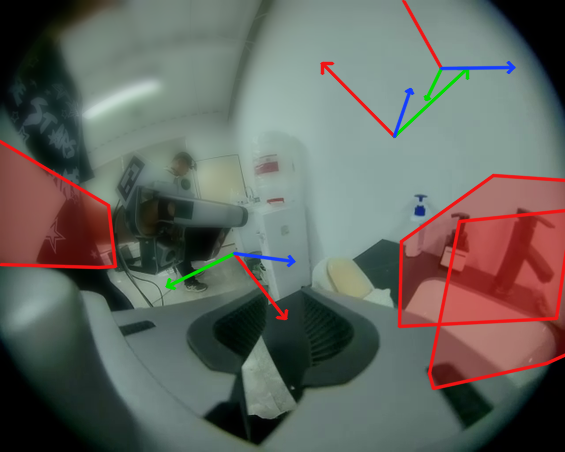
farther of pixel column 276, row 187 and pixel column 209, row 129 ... pixel column 209, row 129
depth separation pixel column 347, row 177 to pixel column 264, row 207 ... 12.7 inches
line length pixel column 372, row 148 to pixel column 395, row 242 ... 12.9 inches
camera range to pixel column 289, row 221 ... 31.5 inches
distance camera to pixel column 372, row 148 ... 14.5 inches
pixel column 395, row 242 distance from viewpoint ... 14.5 inches
